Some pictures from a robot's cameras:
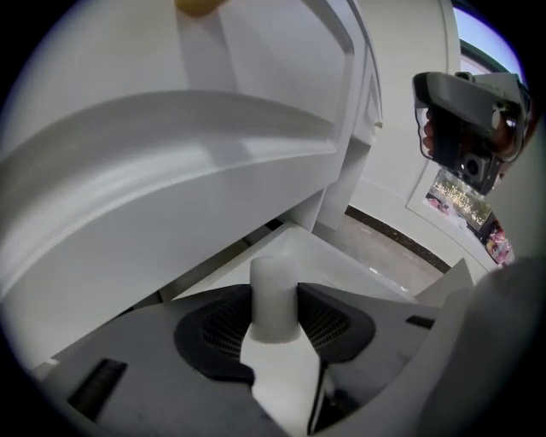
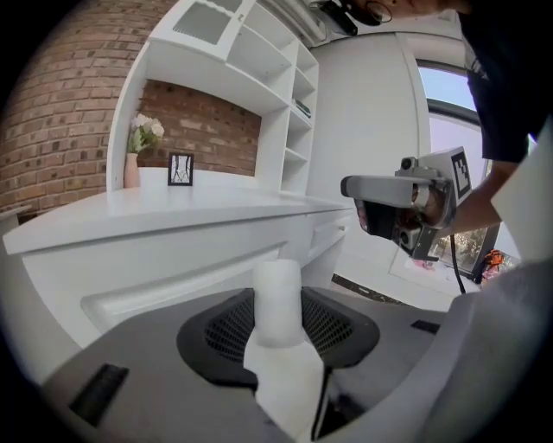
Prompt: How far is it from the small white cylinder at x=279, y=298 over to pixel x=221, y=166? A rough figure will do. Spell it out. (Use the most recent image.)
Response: eight hundred fifty-four millimetres

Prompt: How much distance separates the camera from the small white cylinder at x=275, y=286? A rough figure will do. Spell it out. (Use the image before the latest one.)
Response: eighty-seven millimetres

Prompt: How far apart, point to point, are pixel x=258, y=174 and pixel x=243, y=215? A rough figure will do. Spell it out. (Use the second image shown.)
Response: seven hundred fifty-four millimetres

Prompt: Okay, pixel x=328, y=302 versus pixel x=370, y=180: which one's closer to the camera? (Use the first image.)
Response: pixel x=328, y=302

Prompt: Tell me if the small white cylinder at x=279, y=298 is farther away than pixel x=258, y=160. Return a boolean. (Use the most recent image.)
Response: false

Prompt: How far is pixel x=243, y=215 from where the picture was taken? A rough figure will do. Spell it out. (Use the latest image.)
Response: one hundred forty-nine millimetres

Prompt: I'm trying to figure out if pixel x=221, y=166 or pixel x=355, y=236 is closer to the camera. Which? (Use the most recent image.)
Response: pixel x=221, y=166

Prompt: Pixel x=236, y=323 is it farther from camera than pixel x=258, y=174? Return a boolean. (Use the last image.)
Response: false

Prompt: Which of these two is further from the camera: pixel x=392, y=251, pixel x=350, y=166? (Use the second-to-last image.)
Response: pixel x=392, y=251

